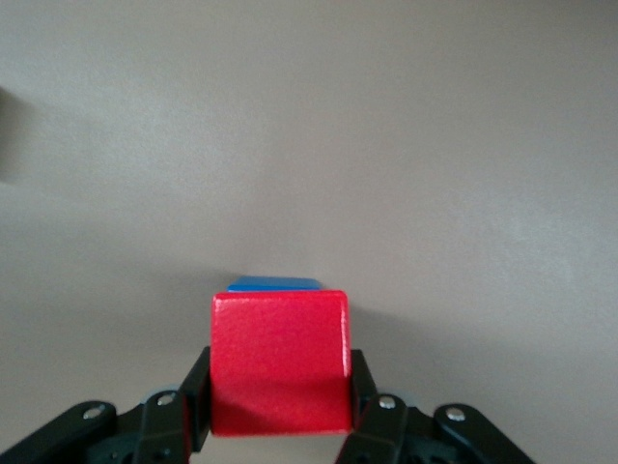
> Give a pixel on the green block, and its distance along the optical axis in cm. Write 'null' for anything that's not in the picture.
null
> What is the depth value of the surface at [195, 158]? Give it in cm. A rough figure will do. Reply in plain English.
Relative to the camera, the surface at [195, 158] sits at a depth of 23 centimetres.
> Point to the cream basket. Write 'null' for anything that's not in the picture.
null
